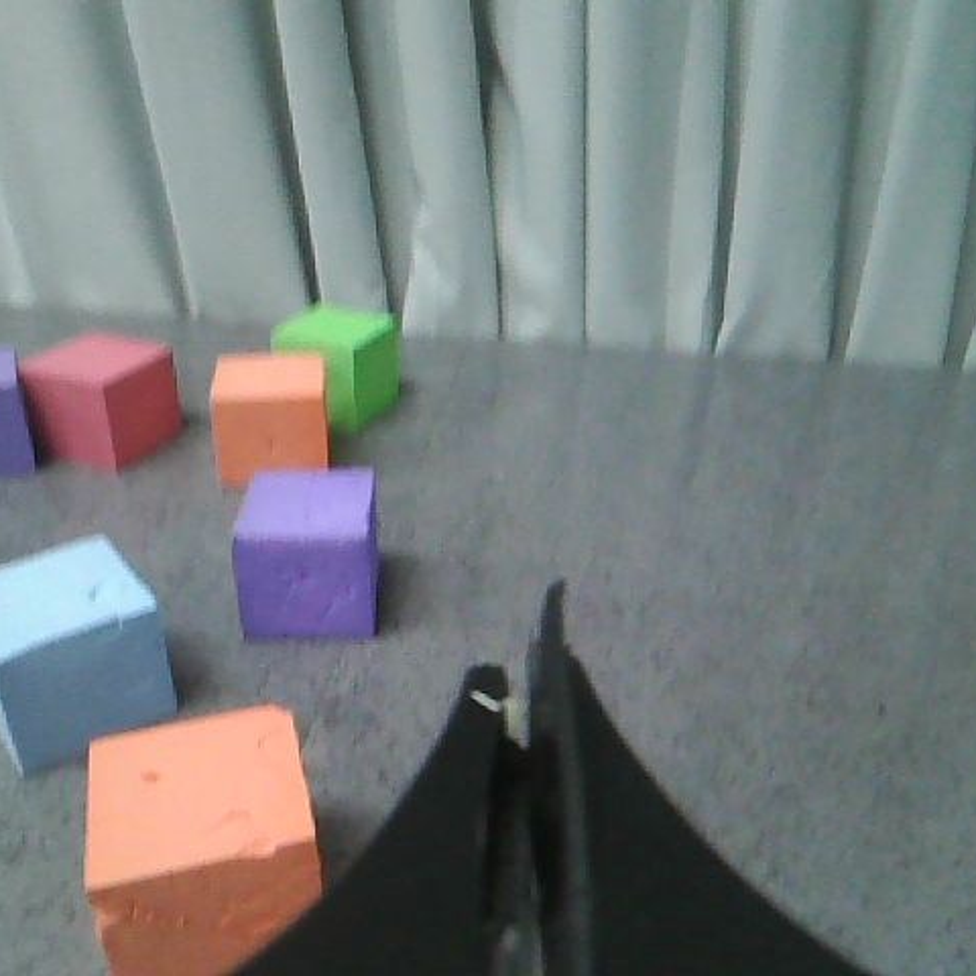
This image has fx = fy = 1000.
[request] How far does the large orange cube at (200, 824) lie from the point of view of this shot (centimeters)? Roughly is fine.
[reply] 29
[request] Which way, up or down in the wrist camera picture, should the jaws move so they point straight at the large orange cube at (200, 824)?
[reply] down
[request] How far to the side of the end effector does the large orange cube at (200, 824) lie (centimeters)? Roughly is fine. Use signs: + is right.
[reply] -9
